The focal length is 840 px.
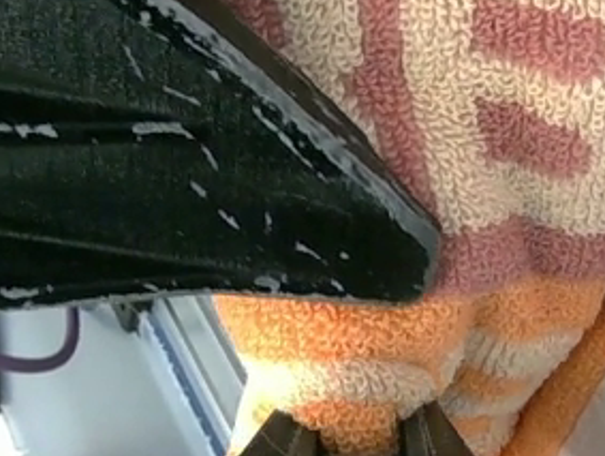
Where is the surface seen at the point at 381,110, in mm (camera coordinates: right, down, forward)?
(10, -15, 111)

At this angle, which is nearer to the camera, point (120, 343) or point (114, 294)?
point (114, 294)

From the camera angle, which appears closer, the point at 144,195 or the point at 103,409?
the point at 144,195

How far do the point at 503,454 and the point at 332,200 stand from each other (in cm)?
8.2

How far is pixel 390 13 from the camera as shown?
10.6 cm

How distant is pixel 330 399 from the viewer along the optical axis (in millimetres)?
120

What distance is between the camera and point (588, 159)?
0.114 metres

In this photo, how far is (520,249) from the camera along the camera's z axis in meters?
0.120

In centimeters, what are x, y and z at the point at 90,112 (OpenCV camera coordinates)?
(-2.4, -1.3, 9.8)

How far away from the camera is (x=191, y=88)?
0.095 m

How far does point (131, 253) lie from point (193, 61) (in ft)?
0.097

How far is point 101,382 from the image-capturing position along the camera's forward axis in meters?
0.486

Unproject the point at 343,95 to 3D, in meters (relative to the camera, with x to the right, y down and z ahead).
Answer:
(0.005, -0.017, 0.110)

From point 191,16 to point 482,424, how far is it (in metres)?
0.088

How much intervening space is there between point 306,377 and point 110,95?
0.049m

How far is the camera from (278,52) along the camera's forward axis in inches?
4.33

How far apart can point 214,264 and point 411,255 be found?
0.025m

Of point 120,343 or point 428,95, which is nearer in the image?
point 428,95

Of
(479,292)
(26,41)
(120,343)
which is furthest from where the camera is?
(120,343)

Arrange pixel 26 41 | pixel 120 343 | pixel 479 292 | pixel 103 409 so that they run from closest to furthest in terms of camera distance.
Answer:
pixel 26 41
pixel 479 292
pixel 120 343
pixel 103 409

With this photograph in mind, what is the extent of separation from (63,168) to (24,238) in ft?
0.043

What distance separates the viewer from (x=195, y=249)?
109 millimetres

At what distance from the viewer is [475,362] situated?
13.0cm
